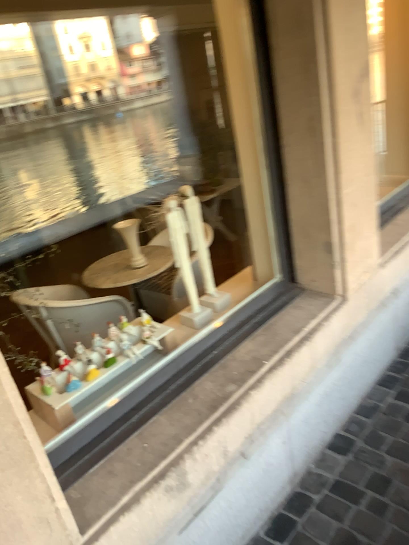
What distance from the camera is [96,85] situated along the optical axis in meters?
4.09

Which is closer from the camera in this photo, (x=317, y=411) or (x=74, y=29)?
(x=317, y=411)

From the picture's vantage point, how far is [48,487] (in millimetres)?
904

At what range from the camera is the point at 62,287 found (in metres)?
2.93

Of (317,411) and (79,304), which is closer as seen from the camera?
(317,411)

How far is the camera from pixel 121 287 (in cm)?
292

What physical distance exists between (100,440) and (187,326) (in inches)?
27.4

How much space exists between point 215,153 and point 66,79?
1488 mm

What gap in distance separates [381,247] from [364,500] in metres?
1.14

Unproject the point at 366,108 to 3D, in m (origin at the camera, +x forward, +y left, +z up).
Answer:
(1.62, -0.58, 0.59)

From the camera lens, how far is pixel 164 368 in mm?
1448

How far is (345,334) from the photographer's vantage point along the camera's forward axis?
1749 mm

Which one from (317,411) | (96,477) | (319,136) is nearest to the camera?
(96,477)

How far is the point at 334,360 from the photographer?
1.72 m

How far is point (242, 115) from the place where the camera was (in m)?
1.78

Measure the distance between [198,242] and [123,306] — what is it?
46.0 inches

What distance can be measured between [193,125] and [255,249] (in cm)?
263

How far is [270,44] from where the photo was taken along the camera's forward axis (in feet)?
4.98

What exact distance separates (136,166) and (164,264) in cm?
183

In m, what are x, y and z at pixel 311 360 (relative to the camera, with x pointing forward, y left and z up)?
(1.59, -0.37, -0.31)

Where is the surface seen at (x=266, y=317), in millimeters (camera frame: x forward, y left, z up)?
(1713, -232, -176)

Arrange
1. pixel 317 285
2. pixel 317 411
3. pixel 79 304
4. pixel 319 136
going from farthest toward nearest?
1. pixel 79 304
2. pixel 317 285
3. pixel 317 411
4. pixel 319 136

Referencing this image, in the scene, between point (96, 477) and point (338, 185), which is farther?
point (338, 185)
